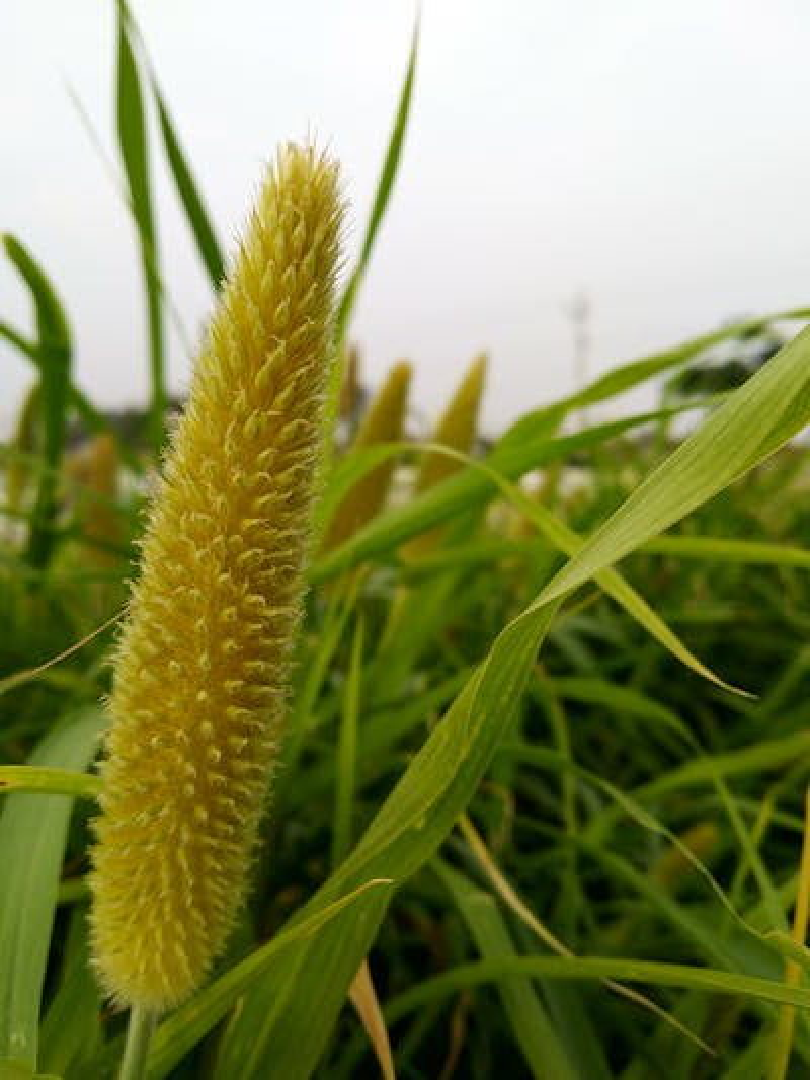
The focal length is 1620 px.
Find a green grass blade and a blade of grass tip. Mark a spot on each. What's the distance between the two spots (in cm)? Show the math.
Green grass blade: pixel (456, 493), depth ≈ 65.9 cm
Blade of grass tip: pixel (371, 234), depth ≈ 60.7 cm
Difference in the image plane ≈ 10.1 cm
Depth difference = 65.9 - 60.7 = 5.2 cm
Straight-line distance = √(difference in the image plane² + depth difference²) = √(10.1² + 5.2²) = 11.4 cm
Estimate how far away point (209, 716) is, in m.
0.429
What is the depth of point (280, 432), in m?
0.419
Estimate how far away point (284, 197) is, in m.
0.413
